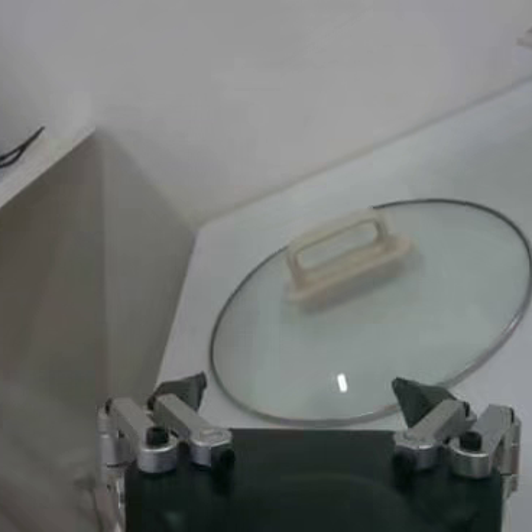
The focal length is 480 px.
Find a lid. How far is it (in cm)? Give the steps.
Position in the image: (365, 307)
Endpoints: (220, 384), (525, 239)
Size in pixels = √((525 - 220)² + (384 - 239)²) = 338 px
Real size ≈ 27.1 cm
Depth = focal length × real size / size in pixels = 480 × 27.1 / 338 = 38.5 cm
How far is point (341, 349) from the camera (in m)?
0.363
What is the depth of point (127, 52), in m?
0.602
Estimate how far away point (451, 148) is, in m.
0.562
